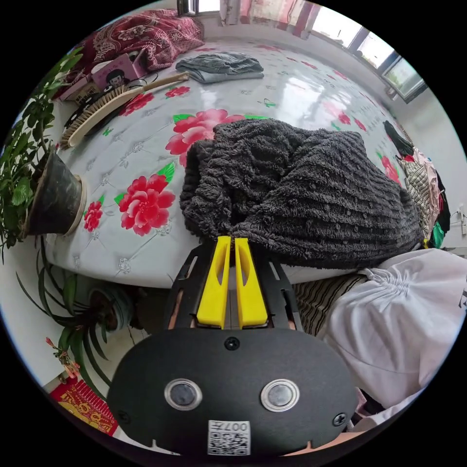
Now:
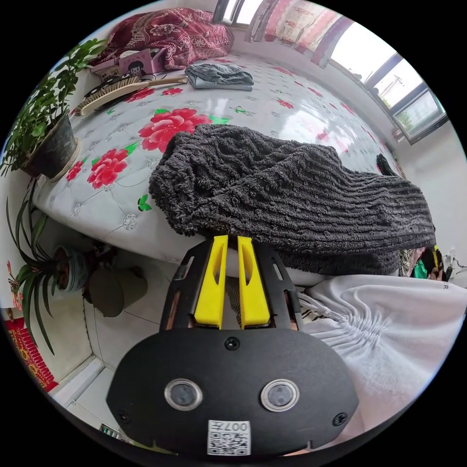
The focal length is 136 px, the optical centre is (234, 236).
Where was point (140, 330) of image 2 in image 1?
hidden
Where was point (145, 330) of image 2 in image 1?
hidden
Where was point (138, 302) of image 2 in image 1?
hidden
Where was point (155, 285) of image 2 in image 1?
hidden
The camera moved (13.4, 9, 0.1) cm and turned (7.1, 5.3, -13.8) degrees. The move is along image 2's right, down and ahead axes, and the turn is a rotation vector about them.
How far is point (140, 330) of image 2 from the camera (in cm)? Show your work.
In image 1: hidden, so can't triangulate
Depth by eye ≈ 79.2 cm
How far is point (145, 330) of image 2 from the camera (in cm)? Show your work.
In image 1: hidden, so can't triangulate
Depth by eye ≈ 80.2 cm
